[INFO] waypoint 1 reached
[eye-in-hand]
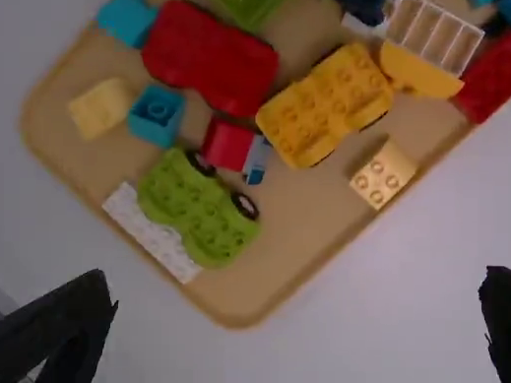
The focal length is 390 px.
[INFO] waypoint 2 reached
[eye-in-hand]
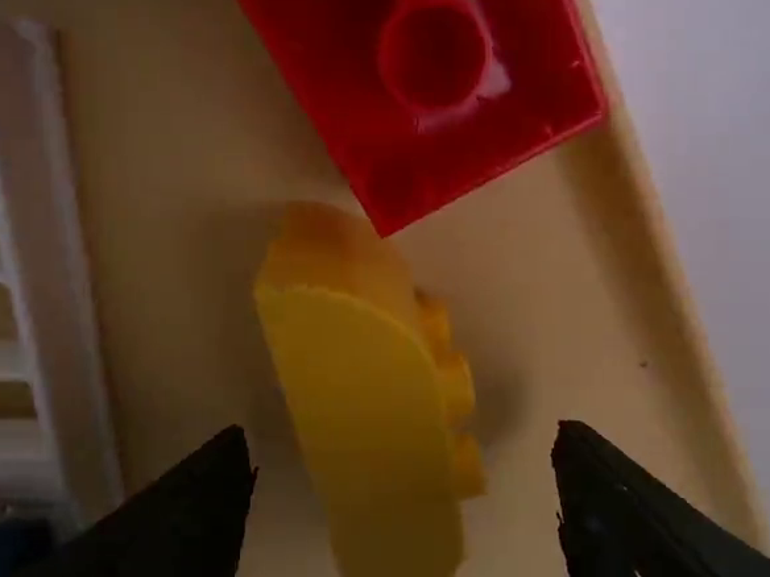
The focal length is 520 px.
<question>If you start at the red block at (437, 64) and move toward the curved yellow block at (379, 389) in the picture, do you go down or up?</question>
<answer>down</answer>
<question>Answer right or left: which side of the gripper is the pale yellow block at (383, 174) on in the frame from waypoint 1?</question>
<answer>right</answer>
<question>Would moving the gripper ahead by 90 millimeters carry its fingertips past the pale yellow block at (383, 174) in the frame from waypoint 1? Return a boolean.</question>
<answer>false</answer>
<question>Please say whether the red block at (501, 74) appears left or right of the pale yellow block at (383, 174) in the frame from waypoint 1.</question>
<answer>right</answer>
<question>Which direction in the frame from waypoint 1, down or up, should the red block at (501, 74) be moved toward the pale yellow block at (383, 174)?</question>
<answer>down</answer>
